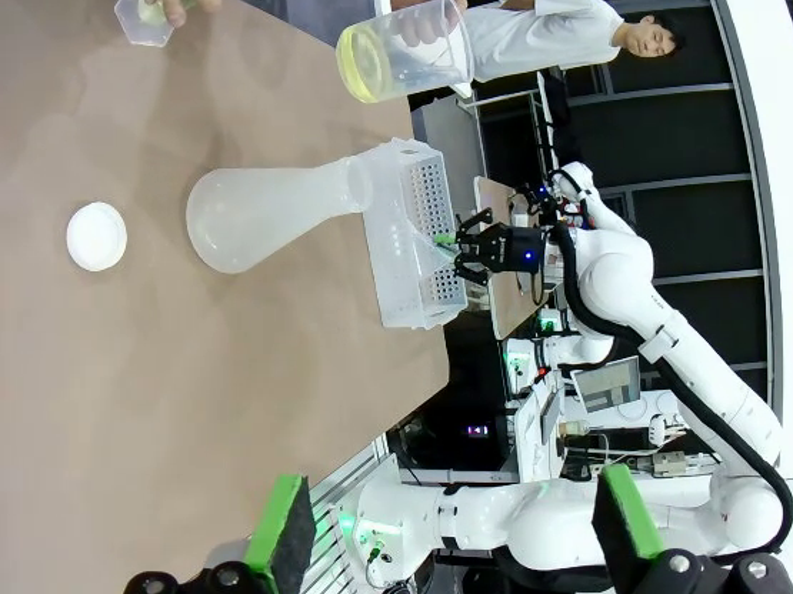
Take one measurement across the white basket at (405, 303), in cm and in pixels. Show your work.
Physical span ≈ 28.3 cm
Opposite edges: (395, 139), (426, 327)
Span in the image = √((426 - 395)² + (327 - 139)²) = 191 px
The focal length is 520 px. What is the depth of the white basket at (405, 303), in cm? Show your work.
Distance = focal length × physical span / span in the image = 520 × 28.3 / 191 = 77.0 cm
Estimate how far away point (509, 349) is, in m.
1.938
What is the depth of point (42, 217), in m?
0.281
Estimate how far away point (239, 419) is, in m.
0.474
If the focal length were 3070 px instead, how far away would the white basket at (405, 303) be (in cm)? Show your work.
Distance = focal length × physical span / span in the image = 3070 × 28.3 / 191 = 454.9 cm
